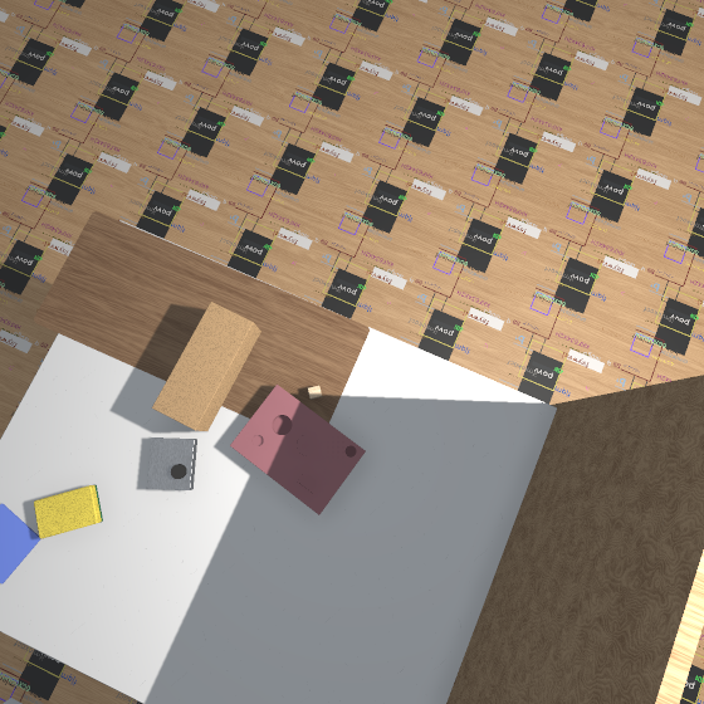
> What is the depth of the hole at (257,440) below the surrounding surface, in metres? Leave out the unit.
0.004
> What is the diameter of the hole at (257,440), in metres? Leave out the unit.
0.022
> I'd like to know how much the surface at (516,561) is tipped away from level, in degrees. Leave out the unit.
90
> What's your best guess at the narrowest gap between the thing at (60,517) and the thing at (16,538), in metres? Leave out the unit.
0.010
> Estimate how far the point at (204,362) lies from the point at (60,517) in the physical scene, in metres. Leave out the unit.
0.405
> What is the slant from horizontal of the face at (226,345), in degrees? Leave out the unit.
0
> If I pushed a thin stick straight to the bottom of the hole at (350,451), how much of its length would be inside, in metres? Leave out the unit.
0.033
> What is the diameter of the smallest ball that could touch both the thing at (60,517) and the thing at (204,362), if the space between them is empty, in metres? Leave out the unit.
0.196
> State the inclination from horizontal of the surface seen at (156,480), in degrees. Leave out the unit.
0
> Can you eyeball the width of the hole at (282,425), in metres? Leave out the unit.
0.039
